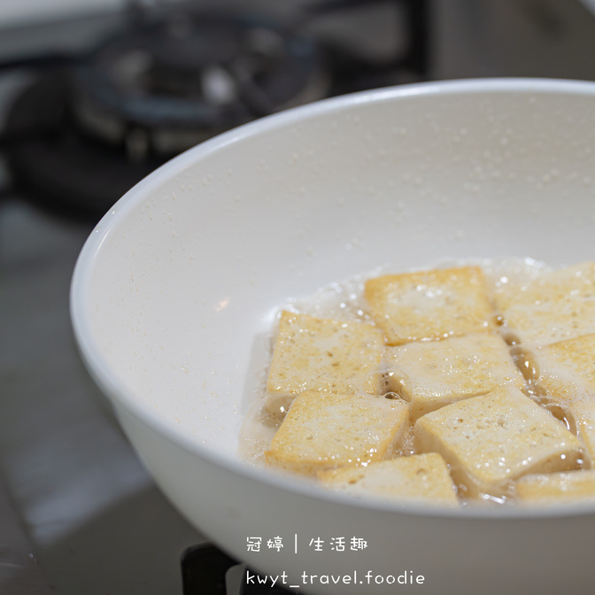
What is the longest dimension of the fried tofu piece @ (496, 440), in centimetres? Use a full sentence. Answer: Measured end to end, the fried tofu piece @ (496, 440) is approximately 5.5 cm.
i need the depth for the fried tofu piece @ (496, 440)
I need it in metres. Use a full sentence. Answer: Looking through the camera, the fried tofu piece @ (496, 440) is about 0.408 m away.
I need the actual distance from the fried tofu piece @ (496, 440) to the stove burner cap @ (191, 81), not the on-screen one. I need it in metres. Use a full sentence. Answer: The direct distance between the fried tofu piece @ (496, 440) and the stove burner cap @ (191, 81) works out to 0.384 m.
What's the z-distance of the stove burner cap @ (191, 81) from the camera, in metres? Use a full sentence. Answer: From the viewpoint of this photo, the stove burner cap @ (191, 81) is 0.720 m away.
